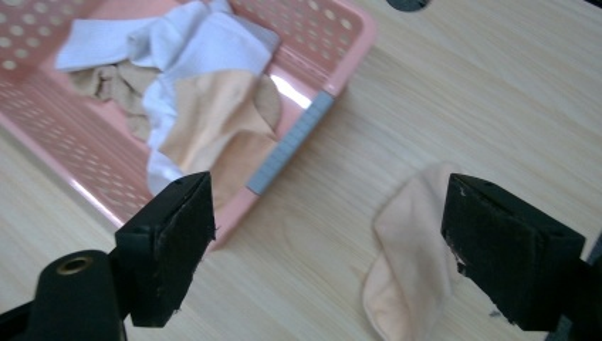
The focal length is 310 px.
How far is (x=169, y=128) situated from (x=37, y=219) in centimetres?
14.7

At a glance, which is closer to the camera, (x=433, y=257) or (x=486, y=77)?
(x=433, y=257)

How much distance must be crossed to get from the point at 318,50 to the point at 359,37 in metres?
0.074

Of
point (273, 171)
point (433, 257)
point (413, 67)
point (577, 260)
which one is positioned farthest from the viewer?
point (413, 67)

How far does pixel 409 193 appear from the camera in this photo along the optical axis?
0.262 m

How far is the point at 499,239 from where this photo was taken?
0.233 feet

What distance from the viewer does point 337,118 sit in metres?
0.284

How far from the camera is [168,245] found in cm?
6.7

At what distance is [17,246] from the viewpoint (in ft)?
0.880

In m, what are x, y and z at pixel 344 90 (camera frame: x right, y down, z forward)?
(0.041, -0.075, 0.291)

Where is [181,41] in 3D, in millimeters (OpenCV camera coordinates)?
(-106, -114, 273)

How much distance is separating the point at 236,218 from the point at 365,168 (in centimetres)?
13.4

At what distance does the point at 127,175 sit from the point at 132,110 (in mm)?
59

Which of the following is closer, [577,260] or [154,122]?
[577,260]

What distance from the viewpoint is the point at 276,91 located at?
279 mm

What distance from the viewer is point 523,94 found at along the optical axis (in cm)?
28.3

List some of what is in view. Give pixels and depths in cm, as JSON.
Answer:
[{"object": "peach sock", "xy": [412, 267], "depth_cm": 24.9}]

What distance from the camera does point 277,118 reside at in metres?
0.278
